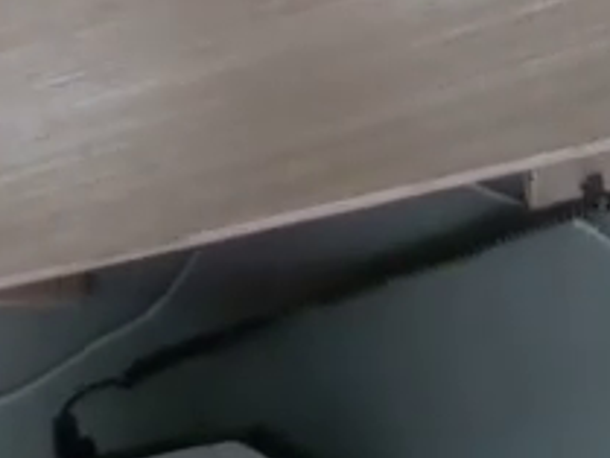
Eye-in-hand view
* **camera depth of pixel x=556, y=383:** 39.7 inches
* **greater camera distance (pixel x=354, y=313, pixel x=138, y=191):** Pixel x=354, y=313
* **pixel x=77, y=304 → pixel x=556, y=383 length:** 20.6 inches
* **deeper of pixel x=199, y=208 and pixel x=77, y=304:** Pixel x=77, y=304
